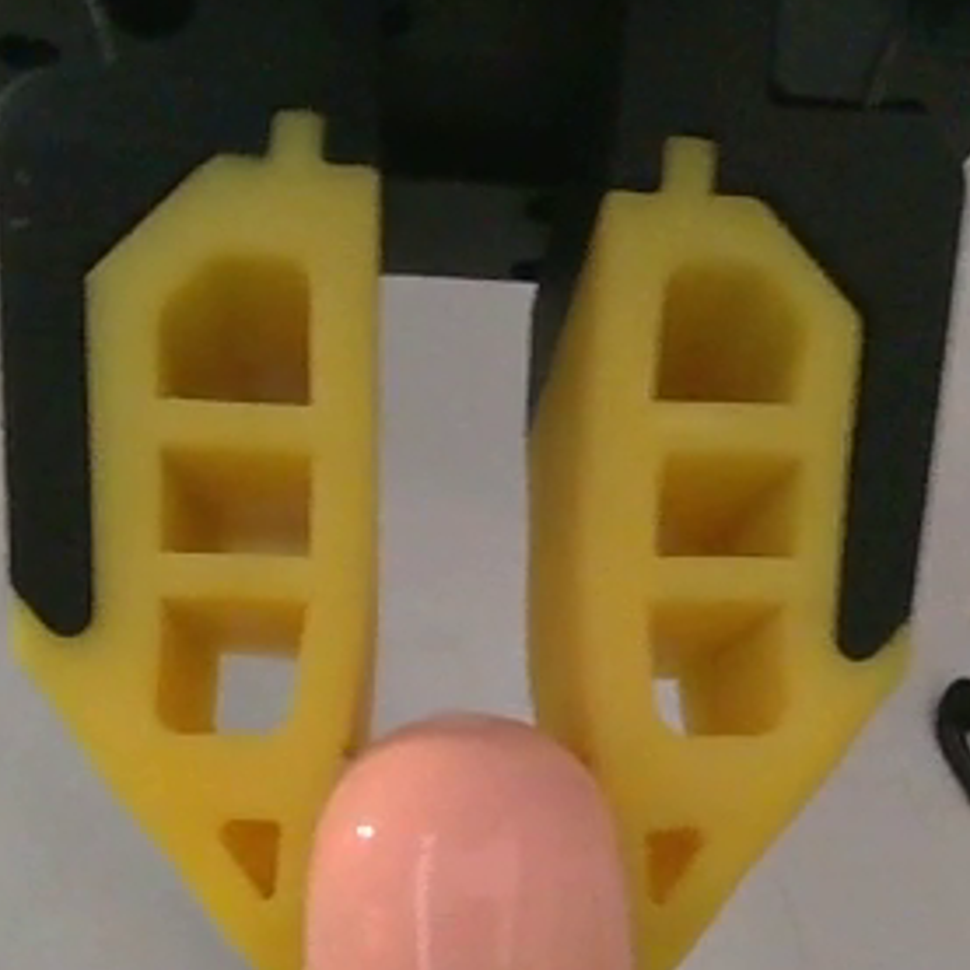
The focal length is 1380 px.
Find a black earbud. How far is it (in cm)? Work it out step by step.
Pixel: (961, 726)
Edges: (960, 788), (969, 676)
Span in the image = sqrt((969 - 960)^2 + (788 - 676)^2) = 112 px
Physical span: about 2.8 cm
Depth = focal length * physical span / span in the image = 1380 * 2.8 / 112 = 34.5 cm
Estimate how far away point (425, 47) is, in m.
0.11
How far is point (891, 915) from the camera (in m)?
0.33
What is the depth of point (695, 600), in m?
0.10
